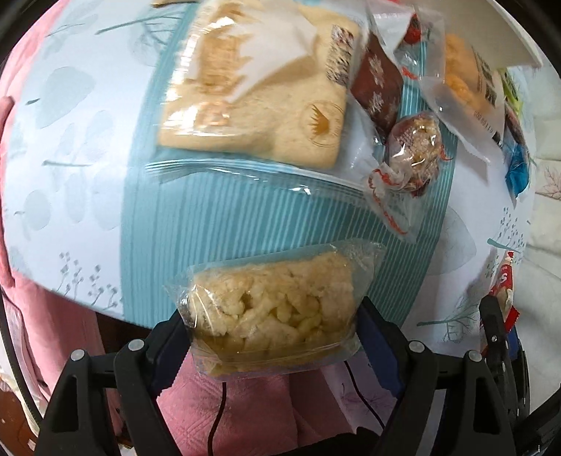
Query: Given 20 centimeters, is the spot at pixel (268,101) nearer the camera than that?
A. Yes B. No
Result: A.
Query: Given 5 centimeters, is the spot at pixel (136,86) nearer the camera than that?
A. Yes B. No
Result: B.
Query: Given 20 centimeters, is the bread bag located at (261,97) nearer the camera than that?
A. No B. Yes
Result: B.
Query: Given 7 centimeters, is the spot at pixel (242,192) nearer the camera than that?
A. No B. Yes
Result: A.
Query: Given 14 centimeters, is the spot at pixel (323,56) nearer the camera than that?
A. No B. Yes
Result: B.
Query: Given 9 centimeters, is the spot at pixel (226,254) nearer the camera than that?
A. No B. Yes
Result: A.
